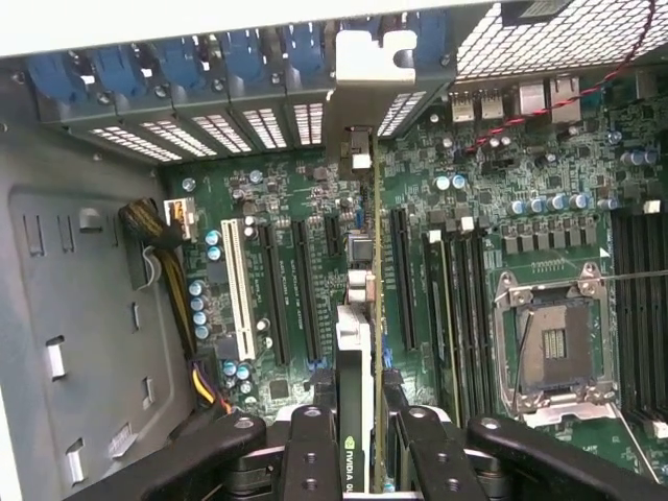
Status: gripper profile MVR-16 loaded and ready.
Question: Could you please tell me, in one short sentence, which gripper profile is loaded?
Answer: The loaded gripper profile is MVR-16.

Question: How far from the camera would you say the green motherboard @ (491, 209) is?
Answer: roughly 262 mm

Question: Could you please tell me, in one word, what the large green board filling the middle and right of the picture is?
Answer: Motherboard

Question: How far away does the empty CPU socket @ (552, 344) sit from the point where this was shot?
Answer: roughly 269 mm

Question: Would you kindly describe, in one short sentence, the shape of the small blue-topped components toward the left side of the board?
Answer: They look round from above.

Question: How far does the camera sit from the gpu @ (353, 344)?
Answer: roughly 133 mm

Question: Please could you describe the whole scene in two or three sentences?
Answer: The view looks down into an open computer case with a green motherboard inside. A black gripper at the bottom is around a card marked NVIDIA, which stands upright over the expansion slots. Blue clips line the top left of the case, and a square metal-framed socket sits on the right.

